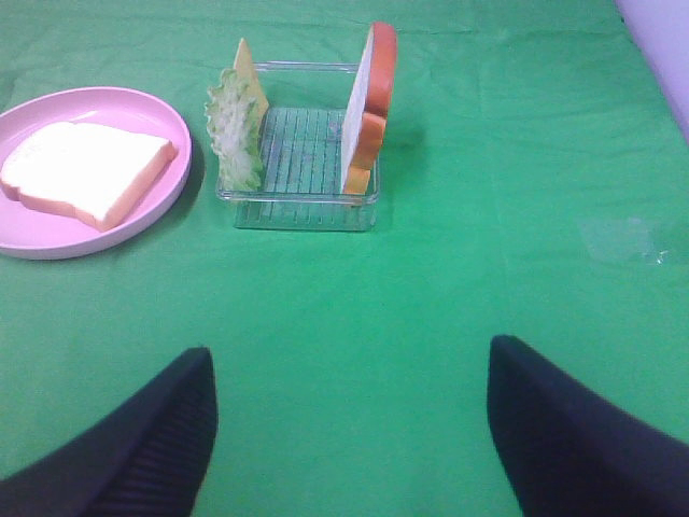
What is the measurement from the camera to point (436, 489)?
1.088ft

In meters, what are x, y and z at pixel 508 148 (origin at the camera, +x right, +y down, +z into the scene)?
(0.163, -0.091, 0.538)

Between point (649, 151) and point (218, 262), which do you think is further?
point (649, 151)

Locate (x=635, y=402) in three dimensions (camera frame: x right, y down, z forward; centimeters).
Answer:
(19.7, 11.1, 36.9)

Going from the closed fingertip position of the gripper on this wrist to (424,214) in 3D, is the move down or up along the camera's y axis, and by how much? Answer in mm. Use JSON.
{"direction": "up", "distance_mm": 53}

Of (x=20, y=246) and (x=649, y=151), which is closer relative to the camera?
(x=20, y=246)

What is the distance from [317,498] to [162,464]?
0.269 m

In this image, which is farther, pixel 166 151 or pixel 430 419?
pixel 166 151

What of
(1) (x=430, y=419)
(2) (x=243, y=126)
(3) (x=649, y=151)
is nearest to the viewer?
(1) (x=430, y=419)

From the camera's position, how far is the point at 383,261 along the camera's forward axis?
444mm

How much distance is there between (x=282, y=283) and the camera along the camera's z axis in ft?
1.406

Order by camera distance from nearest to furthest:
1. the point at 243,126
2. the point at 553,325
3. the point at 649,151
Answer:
the point at 553,325, the point at 243,126, the point at 649,151

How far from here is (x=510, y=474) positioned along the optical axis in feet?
0.358

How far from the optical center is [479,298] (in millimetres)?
421

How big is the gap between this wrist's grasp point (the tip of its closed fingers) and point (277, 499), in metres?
0.246

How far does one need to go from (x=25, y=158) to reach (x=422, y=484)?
424 mm

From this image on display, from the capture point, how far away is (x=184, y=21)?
68.4 cm

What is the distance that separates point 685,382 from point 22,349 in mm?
469

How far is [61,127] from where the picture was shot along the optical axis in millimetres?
508

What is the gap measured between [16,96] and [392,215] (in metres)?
0.427

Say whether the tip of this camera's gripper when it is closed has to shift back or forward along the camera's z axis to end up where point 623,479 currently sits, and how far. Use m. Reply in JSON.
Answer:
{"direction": "back", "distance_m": 0.053}

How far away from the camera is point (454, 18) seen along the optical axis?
698mm

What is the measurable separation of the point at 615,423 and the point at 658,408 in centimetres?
34.3

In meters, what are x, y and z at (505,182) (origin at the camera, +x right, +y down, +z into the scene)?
(0.151, -0.053, 0.506)

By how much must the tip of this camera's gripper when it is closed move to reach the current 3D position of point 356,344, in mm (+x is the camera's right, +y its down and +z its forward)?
(8, 46, 274)

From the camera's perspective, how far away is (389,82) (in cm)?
40.0

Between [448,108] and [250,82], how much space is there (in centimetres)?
21.0
